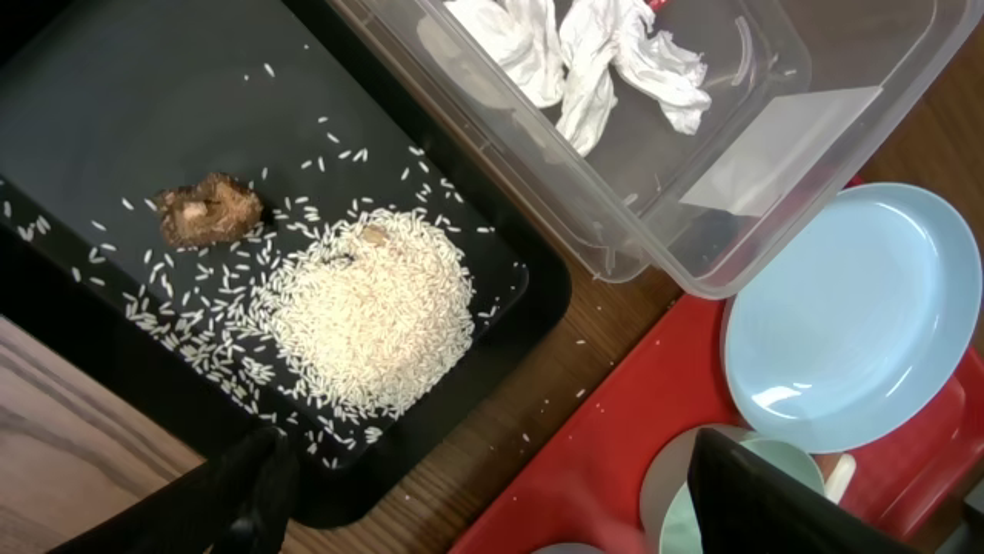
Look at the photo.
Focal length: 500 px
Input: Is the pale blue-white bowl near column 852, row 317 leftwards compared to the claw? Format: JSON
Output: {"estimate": false}
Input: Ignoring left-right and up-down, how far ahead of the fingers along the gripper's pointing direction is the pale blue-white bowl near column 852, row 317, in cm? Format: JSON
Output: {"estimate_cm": 23.1}
